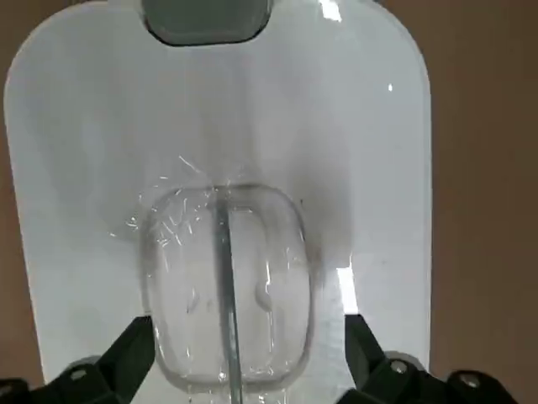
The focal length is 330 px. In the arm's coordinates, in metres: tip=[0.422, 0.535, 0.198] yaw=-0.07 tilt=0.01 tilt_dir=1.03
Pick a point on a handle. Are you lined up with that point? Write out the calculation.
Handle: pixel (224, 290)
Where the gripper would land: (254, 298)
Gap right in the image ≈ -0.016 m
Gap up in the image ≈ 0.005 m
Image right, in the arm's axes = (cos(yaw), sin(yaw)) = (cos(-0.07), sin(-0.07)) = (0.998, -0.070)
Image up, in the arm's axes = (-sin(yaw), cos(yaw)) = (0.070, 0.998)
Move = gap right × image right + gap up × image up = -0.016 × (0.998, -0.070) + 0.005 × (0.070, 0.998) = (-0.016, 0.006) m
Goal = tip + move = (0.422, 0.535) + (-0.016, 0.006) = (0.406, 0.541) m
Length of the move = √((-0.016)² + 0.006²) = 0.017 m
Lined up (within 0.02 m)? 0.017 < 0.02, so yes
